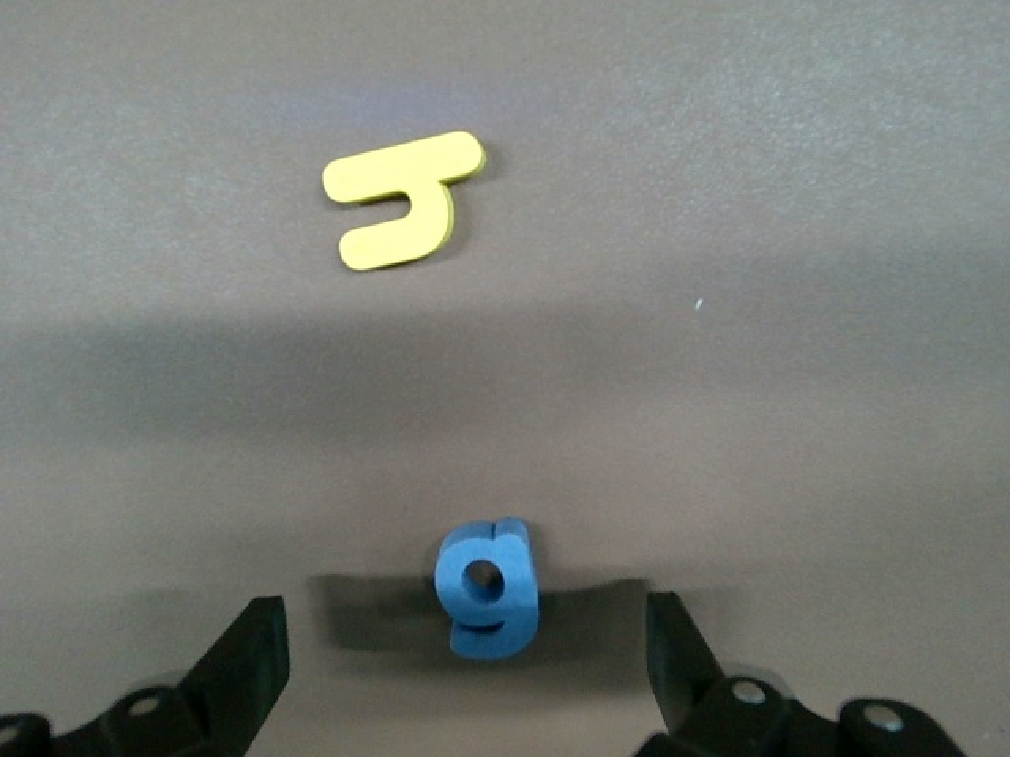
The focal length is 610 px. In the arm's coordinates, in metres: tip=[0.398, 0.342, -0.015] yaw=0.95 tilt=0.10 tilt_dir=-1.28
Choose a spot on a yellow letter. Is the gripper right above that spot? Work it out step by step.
Yellow letter: pixel (415, 169)
Where the gripper would land: (468, 603)
Offset right in the image ≈ -0.006 m
Offset up in the image ≈ 0.109 m
Image right, in the arm's axes = (cos(yaw), sin(yaw)) = (cos(0.95), sin(0.95)) = (0.582, 0.813)
Image up, in the arm's axes = (-sin(yaw), cos(yaw)) = (-0.813, 0.582)
Move = offset right · image right + offset up · image up = -0.006 · (0.582, 0.813) + 0.109 · (-0.813, 0.582) = (-0.092, 0.059) m
Goal = tip + move = (0.398, 0.342) + (-0.092, 0.059) = (0.306, 0.401) m
Length of the move = √((-0.092)² + 0.059²) = 0.109 m
Lined up (within 0.02 m)? 0.109 ≥ 0.02, so no
